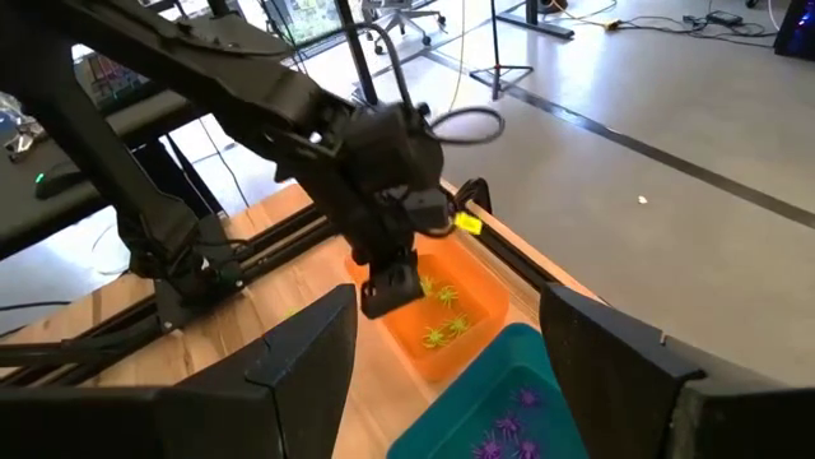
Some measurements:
Relative to my gripper, is the teal bin at (499, 416) on the left or the right?

right

Where does the teal bin at (499, 416) lie vertically with respect to the gripper's line of approach, according to the wrist camera, in cm? Number only. Use signs: + is down.

+26.3

In the approach direction, what's the distance between the fingertips and the orange bin at (451, 268), in cm? Number only.

40.6

Give the along-axis distance from the fingertip plane to the teal bin at (499, 416). (in cm) Number only.

22.3

